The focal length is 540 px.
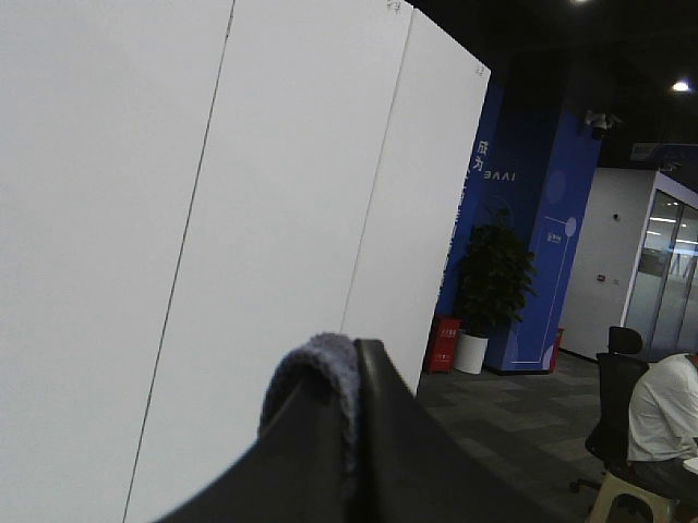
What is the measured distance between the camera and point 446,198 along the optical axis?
1488mm

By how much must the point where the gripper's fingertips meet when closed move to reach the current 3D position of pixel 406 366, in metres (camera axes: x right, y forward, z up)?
(0.161, 1.343, -0.319)

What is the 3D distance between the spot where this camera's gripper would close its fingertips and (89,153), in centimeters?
81.9

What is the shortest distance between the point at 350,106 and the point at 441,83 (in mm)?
331

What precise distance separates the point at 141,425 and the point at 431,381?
4.349m

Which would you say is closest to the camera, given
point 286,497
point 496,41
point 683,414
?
point 286,497

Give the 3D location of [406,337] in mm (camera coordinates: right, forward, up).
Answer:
(158, 1442, -267)

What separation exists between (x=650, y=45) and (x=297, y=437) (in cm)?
628.9

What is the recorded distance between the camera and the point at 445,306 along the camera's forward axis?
578.5cm

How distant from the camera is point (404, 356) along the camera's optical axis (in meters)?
1.449

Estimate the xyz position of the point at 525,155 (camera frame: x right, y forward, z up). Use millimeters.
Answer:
(1971, 5983, 916)

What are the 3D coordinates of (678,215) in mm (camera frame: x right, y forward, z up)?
(4377, 7168, 299)

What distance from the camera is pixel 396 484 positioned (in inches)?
2.62

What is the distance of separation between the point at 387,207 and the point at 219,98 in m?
0.511

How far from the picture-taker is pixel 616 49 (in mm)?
5611

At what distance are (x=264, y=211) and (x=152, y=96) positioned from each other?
11.69 inches

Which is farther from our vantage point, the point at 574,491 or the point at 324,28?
the point at 574,491

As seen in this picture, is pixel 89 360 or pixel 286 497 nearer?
pixel 286 497

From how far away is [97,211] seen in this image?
33.19 inches

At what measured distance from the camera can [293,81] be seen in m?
1.047

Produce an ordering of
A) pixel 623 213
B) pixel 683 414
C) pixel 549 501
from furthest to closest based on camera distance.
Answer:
pixel 623 213 > pixel 549 501 > pixel 683 414

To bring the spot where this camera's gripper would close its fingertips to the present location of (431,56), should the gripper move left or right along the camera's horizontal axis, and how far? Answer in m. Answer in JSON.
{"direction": "right", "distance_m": 0.205}

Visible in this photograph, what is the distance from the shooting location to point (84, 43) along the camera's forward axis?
0.790m

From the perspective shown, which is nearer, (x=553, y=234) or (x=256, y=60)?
(x=256, y=60)

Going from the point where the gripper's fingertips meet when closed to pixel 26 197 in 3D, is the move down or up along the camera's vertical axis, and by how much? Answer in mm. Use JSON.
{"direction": "up", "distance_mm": 89}

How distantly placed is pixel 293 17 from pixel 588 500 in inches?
134.12

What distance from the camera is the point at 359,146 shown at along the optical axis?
120.5 centimetres
